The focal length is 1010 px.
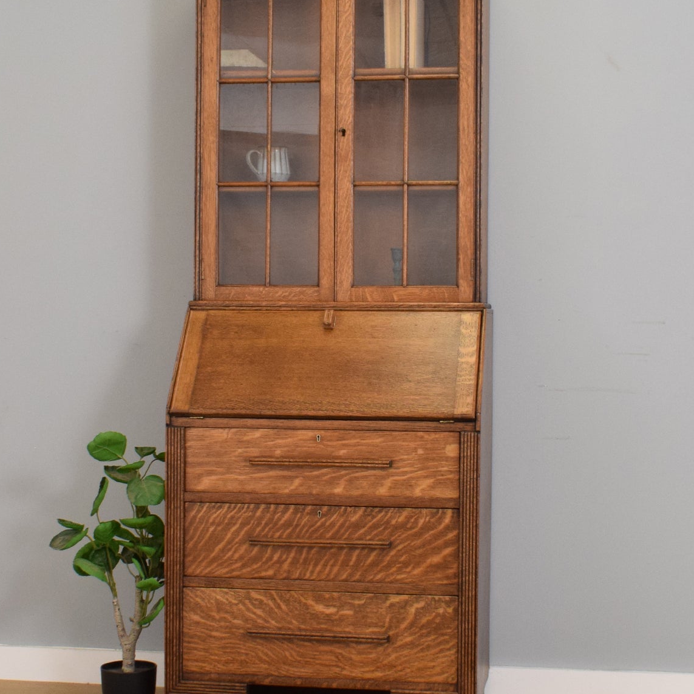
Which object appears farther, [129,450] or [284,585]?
[129,450]

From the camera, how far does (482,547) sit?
2278 mm

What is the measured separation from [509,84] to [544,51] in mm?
116

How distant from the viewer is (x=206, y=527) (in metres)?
2.23

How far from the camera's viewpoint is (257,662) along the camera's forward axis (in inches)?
87.0

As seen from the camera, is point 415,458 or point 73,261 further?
point 73,261

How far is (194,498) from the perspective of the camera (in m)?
2.23

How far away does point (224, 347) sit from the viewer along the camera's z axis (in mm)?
2297

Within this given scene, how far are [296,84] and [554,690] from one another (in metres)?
1.59

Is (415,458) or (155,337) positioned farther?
(155,337)

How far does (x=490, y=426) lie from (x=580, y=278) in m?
0.43

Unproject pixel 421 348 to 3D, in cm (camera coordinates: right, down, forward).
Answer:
(17, 0, 224)

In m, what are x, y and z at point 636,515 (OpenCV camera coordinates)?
(0.71, 0.41, 2.49)

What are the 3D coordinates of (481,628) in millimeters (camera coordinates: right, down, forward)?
(306, 638, 2297)

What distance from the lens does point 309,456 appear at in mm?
2200

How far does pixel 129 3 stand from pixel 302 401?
1197mm

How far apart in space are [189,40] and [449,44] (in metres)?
0.72

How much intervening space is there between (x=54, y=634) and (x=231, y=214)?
1208 millimetres

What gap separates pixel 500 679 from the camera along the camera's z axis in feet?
8.22

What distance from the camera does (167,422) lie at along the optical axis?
7.38 ft

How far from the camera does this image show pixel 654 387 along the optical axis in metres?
2.48
